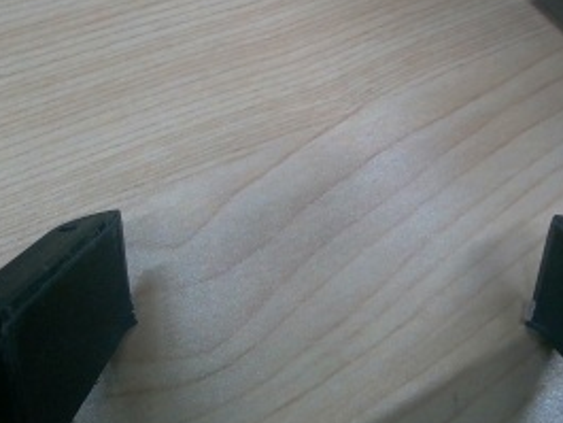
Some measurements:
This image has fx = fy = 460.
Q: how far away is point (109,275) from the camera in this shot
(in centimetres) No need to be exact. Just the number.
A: 9
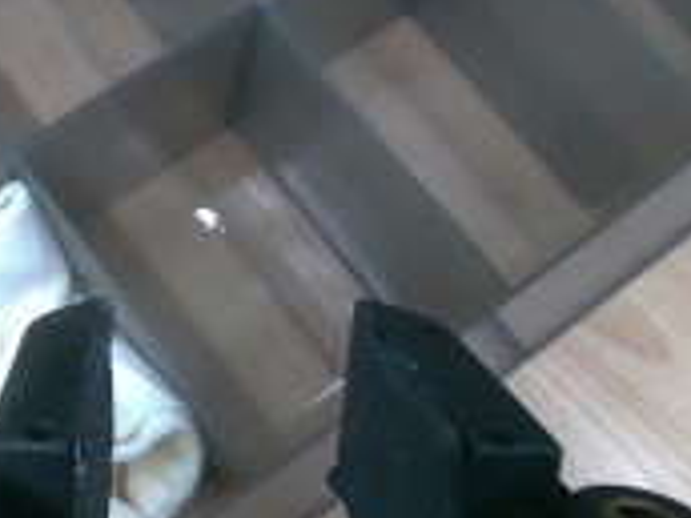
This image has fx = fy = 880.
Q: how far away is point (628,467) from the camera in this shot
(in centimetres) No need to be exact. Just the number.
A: 22
